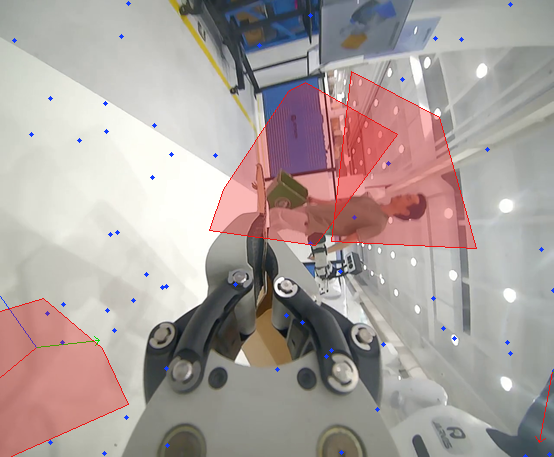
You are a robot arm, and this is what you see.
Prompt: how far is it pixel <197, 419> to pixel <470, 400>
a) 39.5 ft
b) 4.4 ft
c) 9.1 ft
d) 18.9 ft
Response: d

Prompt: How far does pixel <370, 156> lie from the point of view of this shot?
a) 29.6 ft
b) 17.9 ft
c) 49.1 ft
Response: b

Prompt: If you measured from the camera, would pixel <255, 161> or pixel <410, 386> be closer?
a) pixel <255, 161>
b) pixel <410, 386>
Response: b

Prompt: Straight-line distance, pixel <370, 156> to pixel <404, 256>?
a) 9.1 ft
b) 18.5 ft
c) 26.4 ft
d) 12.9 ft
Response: a

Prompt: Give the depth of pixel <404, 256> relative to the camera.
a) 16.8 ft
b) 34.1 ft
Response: a

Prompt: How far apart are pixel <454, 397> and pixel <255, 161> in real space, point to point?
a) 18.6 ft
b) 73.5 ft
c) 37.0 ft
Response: a

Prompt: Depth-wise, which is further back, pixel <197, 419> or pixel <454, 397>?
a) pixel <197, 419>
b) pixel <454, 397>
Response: b

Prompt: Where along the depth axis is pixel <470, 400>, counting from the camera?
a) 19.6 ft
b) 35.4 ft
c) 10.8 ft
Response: c

